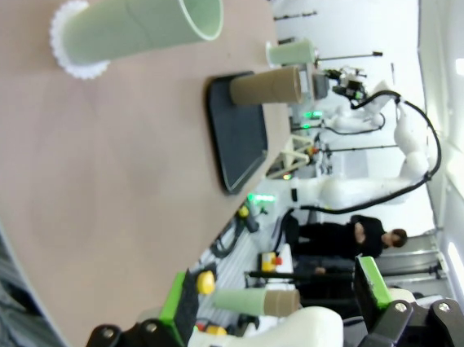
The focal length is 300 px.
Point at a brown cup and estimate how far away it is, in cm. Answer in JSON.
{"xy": [278, 85], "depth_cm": 55.6}
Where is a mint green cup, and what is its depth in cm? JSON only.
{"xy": [170, 8], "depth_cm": 20.1}
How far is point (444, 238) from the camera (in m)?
3.495
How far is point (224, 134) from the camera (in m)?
0.629
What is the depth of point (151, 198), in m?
0.417
